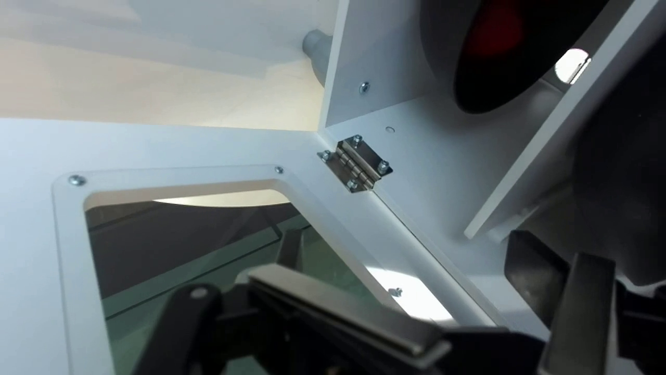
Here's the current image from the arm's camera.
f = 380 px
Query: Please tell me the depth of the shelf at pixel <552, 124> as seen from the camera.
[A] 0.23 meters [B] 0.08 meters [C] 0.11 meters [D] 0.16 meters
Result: D
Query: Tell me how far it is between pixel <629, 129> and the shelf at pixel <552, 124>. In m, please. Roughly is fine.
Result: 0.03 meters.
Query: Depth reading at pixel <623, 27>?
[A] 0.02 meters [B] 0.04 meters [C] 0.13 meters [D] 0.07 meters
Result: C
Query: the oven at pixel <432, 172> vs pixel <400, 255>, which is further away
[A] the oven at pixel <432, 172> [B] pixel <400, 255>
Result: A
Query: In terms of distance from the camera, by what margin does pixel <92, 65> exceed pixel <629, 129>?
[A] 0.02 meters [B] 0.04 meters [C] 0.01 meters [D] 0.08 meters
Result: D
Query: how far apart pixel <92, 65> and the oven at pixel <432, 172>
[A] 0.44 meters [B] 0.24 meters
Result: B
